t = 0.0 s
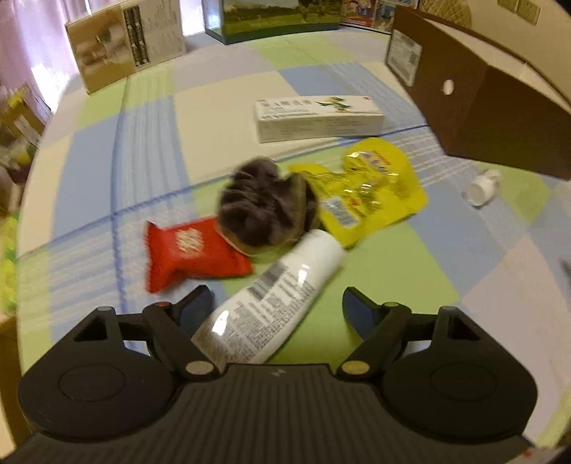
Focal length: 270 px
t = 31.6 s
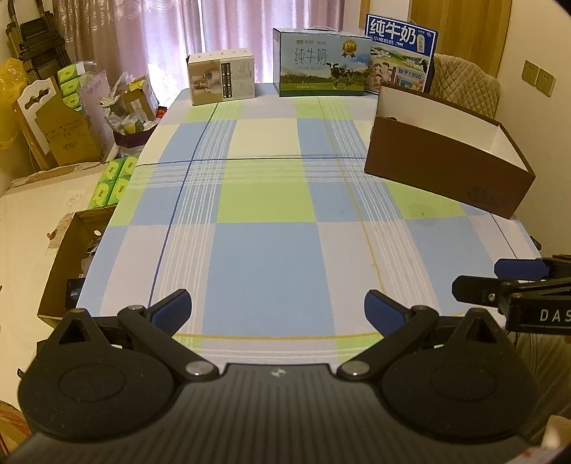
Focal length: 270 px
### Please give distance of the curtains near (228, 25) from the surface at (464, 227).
Approximately 63.7 inches.

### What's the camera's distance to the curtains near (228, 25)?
Somewhere near 49.0 inches.

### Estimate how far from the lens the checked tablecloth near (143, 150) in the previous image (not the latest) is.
Approximately 9.3 inches.

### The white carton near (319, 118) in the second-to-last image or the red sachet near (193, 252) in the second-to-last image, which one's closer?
The closer one is the red sachet.

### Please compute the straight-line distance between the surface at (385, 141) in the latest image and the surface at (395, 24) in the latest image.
20.2 inches or so.

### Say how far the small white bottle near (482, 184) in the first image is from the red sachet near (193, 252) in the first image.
About 9.8 inches, straight-line.

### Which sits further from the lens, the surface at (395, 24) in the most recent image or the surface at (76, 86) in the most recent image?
It would be the surface at (76, 86) in the most recent image.

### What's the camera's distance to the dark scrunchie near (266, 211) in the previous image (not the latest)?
The dark scrunchie near (266, 211) in the previous image (not the latest) sits about 6.3 inches away.

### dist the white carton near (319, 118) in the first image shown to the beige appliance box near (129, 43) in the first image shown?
Looks like 13.0 inches.

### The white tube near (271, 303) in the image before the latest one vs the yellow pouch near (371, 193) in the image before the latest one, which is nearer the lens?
It's the white tube.

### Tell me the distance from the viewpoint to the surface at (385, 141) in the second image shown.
Somewhere near 16.4 inches.

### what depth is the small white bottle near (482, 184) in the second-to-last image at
Roughly 7.5 inches.

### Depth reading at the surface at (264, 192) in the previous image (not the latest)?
Close to 6.4 inches.

